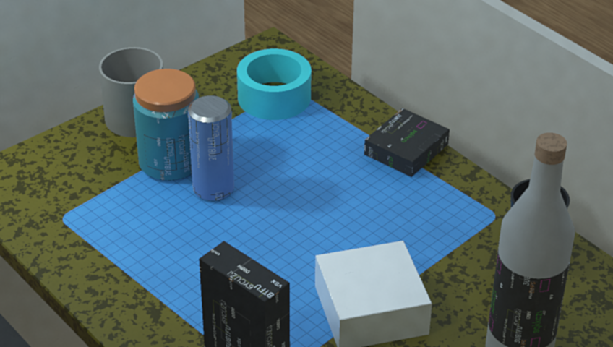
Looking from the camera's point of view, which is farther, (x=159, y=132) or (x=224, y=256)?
(x=159, y=132)

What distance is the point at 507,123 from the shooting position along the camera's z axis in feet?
6.449

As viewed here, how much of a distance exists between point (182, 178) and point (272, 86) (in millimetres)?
186

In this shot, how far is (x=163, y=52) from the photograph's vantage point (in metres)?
2.023

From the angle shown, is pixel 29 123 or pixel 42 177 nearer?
pixel 42 177

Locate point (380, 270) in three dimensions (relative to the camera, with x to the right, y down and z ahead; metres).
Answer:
(0.085, 0.112, 1.543)

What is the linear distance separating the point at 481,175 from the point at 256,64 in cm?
36.0

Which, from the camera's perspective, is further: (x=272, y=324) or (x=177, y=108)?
(x=177, y=108)

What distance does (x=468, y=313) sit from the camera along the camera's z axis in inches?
61.56

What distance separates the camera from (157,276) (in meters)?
1.607

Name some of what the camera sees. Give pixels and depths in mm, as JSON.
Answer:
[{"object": "bottle", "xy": [533, 256], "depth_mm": 1376}]

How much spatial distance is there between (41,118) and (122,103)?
0.667 feet

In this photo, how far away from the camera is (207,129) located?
163.3 centimetres

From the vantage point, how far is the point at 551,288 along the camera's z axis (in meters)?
1.409

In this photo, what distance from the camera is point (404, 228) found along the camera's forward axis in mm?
1676

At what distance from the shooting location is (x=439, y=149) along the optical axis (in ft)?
5.867

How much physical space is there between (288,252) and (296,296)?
7.5 centimetres

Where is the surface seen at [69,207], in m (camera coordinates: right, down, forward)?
(-0.301, 0.043, 1.703)
